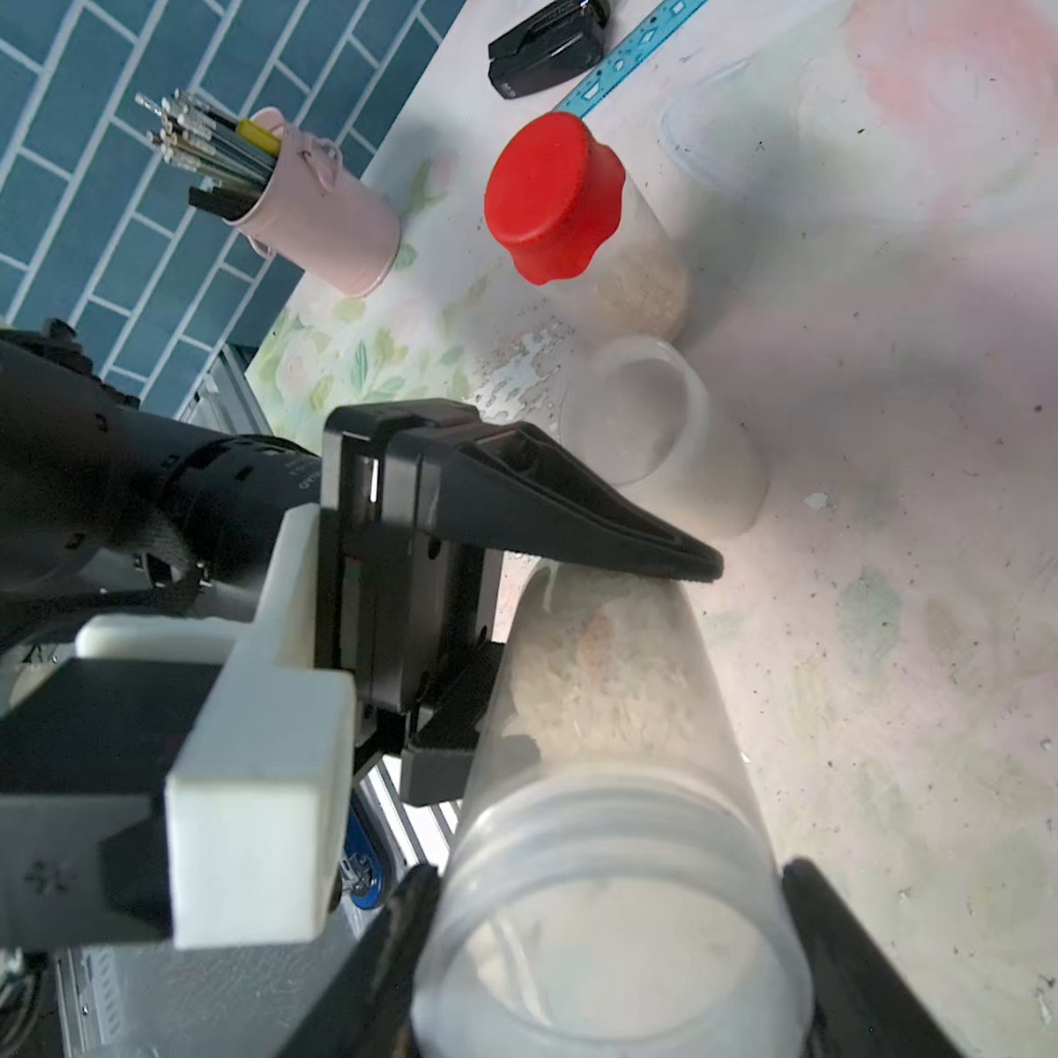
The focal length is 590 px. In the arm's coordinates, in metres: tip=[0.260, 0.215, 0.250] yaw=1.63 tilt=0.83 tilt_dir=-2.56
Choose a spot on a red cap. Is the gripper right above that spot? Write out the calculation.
Red cap: pixel (554, 203)
Spot straight below the gripper: (600, 888)
Gap right in the image ≈ -0.087 m
Gap up in the image ≈ 0.241 m
Image right, in the arm's axes = (cos(yaw), sin(yaw)) = (cos(1.63), sin(1.63)) = (-0.059, 0.998)
Image up, in the arm's axes = (-sin(yaw), cos(yaw)) = (-0.998, -0.059)
Move = gap right · image right + gap up · image up = -0.087 · (-0.059, 0.998) + 0.241 · (-0.998, -0.059) = (-0.235, -0.101) m
New position = tip + move = (0.260, 0.215) + (-0.235, -0.101) = (0.025, 0.114) m
Distance to move = √((-0.235)² + (-0.101)²) = 0.256 m
Lined up (within 0.02 m)? 0.256 ≥ 0.02, so no
